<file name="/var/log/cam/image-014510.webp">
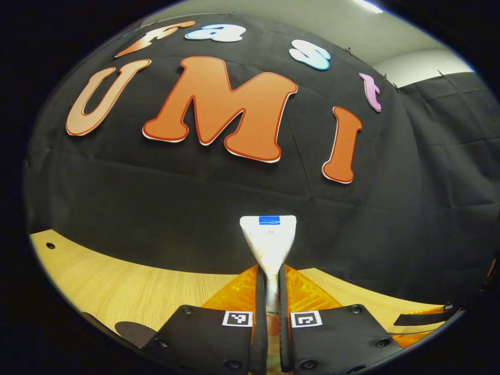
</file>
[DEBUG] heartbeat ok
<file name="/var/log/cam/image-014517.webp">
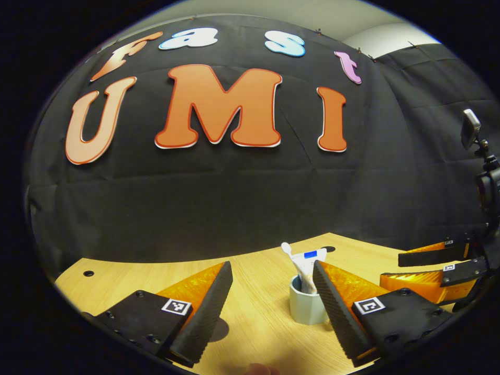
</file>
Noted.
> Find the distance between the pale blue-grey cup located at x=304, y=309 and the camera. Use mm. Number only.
190
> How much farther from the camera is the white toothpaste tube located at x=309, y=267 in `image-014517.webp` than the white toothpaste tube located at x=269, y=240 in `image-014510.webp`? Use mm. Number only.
67
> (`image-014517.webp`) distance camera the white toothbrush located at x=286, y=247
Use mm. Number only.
273
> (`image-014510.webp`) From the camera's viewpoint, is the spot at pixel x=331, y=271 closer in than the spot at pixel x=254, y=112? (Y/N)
N.
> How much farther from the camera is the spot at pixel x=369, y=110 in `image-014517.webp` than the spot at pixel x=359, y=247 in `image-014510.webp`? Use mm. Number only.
88
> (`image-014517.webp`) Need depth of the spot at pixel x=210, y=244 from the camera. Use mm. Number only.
507
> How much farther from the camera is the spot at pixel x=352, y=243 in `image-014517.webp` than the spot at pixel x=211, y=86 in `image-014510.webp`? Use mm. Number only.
181
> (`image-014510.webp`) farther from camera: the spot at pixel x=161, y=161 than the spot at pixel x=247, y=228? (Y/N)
Y.
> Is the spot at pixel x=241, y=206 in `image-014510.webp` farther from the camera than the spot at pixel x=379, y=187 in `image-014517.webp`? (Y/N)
N.
